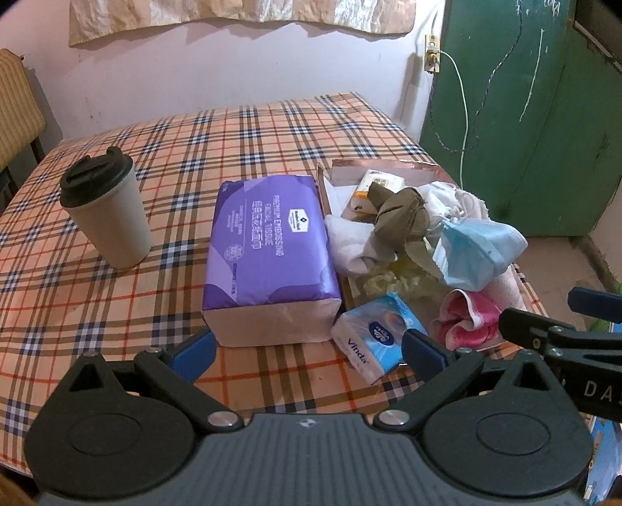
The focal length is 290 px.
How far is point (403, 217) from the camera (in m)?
0.23
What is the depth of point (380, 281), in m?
0.25
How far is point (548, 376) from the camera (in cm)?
6.3
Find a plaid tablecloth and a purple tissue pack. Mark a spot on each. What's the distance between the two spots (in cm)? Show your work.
Plaid tablecloth: pixel (202, 156), depth: about 43.4 cm
Purple tissue pack: pixel (268, 249), depth: about 20.8 cm
Difference across the image: about 22.7 cm
Depth difference = 43.4 - 20.8 = 22.6 cm
Straight-line distance = sqrt(difference across the image^2 + depth difference^2) = sqrt(22.7^2 + 22.6^2) = 32.0 cm
